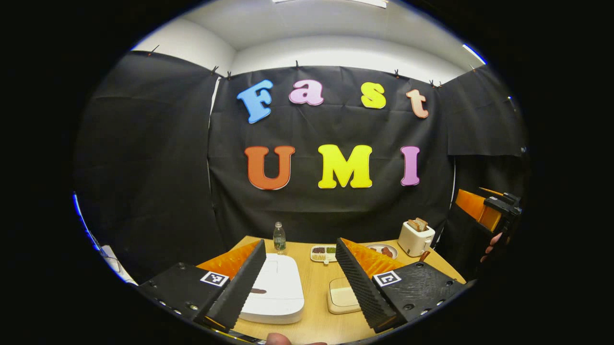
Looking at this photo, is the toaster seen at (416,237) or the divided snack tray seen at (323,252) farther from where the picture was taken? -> the divided snack tray
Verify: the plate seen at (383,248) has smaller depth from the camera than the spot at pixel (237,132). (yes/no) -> yes
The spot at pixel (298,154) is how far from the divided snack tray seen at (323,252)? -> 632 mm
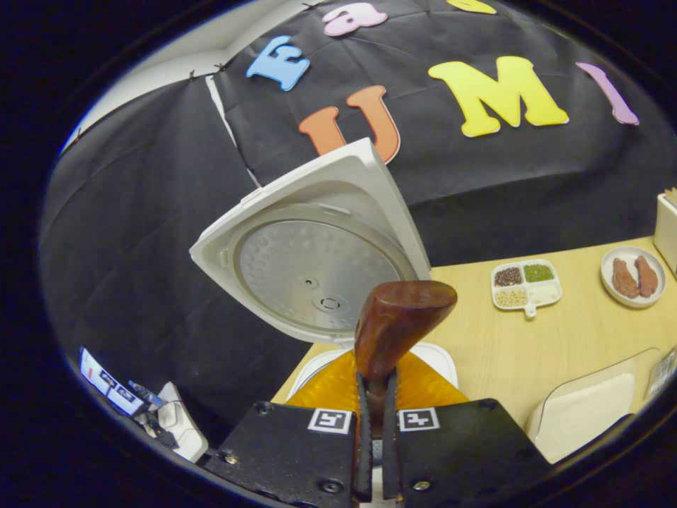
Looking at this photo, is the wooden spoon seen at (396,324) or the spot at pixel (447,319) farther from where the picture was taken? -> the spot at pixel (447,319)
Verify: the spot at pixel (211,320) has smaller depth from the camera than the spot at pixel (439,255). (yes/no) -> no
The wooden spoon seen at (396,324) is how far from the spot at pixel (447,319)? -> 467 mm
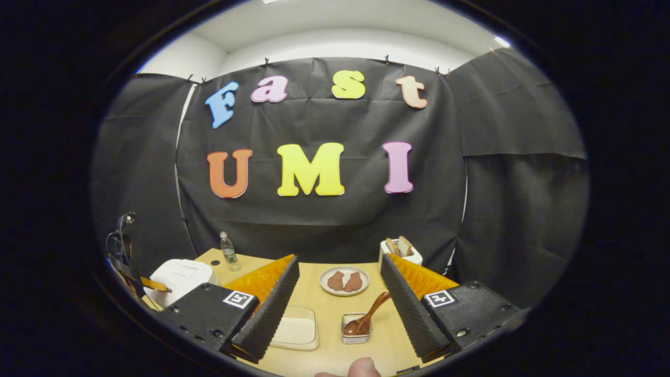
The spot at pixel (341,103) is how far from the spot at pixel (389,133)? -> 348 mm
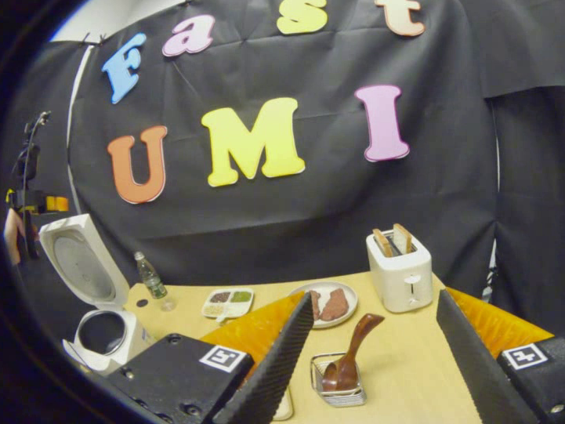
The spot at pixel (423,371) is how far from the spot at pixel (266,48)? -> 1200 mm
